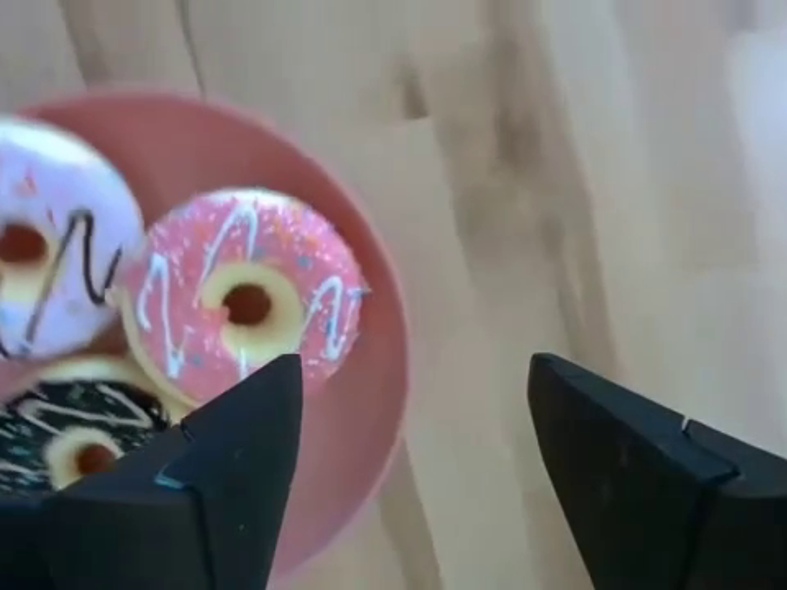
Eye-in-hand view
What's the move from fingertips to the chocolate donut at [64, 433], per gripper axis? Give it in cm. left: 12.5; down: 5.9; forward: 6.7
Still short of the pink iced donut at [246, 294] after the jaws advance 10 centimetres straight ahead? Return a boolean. false
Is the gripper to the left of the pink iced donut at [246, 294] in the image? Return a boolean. false
